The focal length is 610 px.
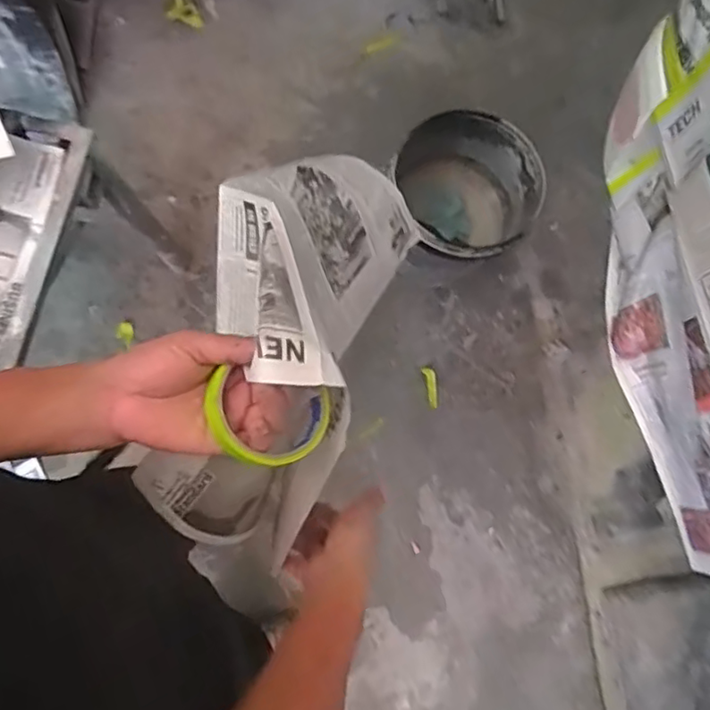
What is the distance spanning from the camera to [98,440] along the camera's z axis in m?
0.411

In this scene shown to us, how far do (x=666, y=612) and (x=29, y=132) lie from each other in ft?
5.121

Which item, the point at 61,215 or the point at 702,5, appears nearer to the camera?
the point at 702,5

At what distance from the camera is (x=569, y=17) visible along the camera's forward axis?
64.49 inches

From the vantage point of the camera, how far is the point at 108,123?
1554 mm

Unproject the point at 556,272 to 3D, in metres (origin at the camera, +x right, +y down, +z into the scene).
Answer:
(0.489, -0.201, 1.475)

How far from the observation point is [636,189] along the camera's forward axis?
0.820 metres

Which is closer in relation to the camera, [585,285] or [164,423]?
[164,423]

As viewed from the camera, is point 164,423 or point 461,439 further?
point 461,439

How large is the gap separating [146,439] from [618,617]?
1311 millimetres

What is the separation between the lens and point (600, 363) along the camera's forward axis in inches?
58.08

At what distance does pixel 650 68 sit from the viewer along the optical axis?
0.694 metres

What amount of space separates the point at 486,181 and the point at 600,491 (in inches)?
29.73

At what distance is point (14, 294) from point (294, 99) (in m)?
0.953

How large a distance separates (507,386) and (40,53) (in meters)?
1.362

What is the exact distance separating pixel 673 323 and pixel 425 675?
3.037ft

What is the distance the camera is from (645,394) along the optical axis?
89.5cm

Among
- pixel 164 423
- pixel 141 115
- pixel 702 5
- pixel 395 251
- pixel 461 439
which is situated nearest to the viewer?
pixel 164 423

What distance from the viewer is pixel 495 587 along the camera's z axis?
1.342m

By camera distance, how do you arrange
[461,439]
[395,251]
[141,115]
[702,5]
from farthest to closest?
[141,115]
[461,439]
[395,251]
[702,5]

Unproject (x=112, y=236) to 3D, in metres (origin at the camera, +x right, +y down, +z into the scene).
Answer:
(-0.551, -0.269, 1.380)

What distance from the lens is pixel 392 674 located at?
1.306 meters

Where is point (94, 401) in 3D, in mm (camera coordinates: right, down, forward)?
(-173, 31, 403)
